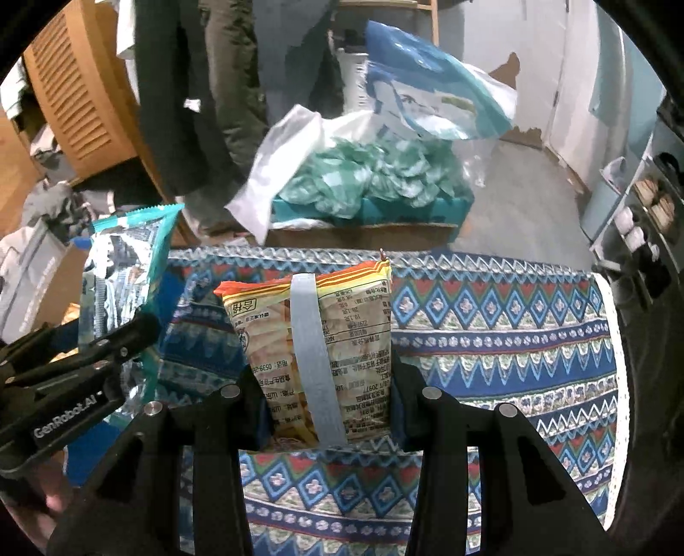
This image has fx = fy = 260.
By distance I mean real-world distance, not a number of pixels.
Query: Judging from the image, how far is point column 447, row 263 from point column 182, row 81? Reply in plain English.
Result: Around 57.4 cm.
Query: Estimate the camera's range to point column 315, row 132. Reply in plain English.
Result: 41.2 cm, roughly.
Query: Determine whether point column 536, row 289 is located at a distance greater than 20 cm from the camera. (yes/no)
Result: Yes.
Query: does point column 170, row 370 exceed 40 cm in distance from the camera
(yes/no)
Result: No.
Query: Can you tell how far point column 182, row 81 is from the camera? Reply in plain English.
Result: 35.3 cm, roughly.
